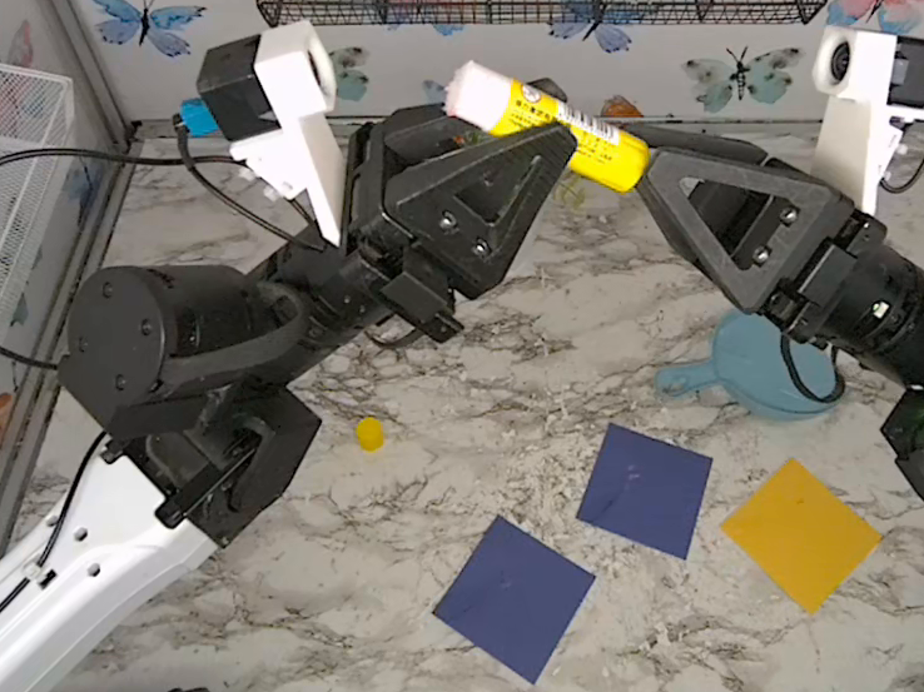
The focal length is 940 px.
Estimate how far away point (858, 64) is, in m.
0.422
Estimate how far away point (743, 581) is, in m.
0.871
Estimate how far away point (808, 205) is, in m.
0.405
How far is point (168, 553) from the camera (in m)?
0.439
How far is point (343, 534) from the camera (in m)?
0.896
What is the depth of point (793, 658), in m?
0.833
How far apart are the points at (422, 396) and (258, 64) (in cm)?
67.6
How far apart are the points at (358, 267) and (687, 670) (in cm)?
61.4
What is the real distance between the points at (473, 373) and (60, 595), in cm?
60.9
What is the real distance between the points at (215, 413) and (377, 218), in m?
0.123
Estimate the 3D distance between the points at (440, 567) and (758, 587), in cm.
29.4
